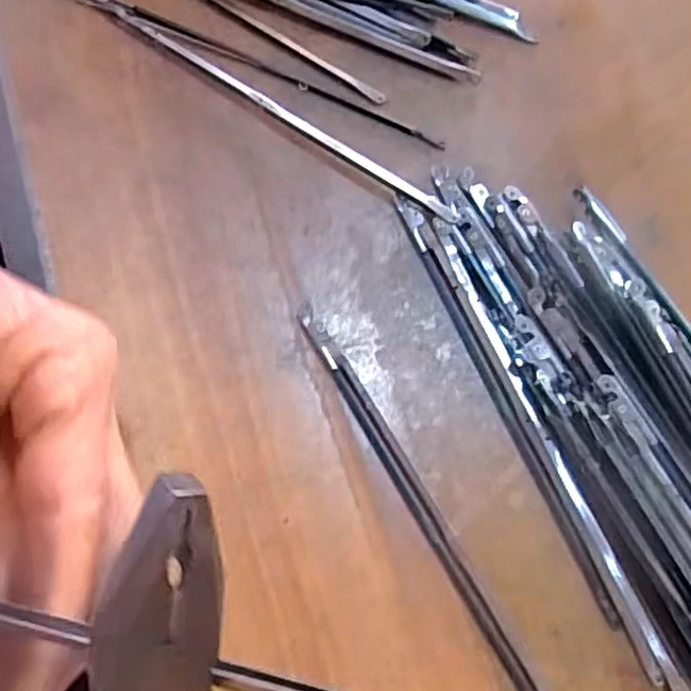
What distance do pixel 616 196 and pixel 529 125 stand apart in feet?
0.150

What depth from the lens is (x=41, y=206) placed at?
282mm

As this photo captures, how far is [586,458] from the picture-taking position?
0.818 ft

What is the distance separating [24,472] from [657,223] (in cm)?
24.4

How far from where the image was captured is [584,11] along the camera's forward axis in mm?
309

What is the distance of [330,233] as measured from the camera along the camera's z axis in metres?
0.279

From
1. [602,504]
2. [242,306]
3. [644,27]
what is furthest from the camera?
[644,27]

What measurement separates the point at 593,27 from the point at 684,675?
0.255 metres

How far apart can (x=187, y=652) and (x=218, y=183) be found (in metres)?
0.188

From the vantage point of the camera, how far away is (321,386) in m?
0.266

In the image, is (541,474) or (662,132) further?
(662,132)

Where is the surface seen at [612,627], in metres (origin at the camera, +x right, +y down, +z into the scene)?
(0.089, 0.092, 0.248)

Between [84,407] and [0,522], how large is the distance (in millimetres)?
35

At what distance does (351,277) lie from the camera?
0.274 metres

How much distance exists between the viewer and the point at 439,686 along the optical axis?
0.244 m

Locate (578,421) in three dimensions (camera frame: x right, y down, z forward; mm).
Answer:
(80, 25, 250)

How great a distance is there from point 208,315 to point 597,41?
205 millimetres

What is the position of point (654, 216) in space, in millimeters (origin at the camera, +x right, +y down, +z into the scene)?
(126, -53, 288)

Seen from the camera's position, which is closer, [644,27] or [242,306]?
[242,306]

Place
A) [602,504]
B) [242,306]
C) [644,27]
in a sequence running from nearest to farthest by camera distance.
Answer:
[602,504] → [242,306] → [644,27]

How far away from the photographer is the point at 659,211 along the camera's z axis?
289mm

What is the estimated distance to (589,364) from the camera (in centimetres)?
25.8
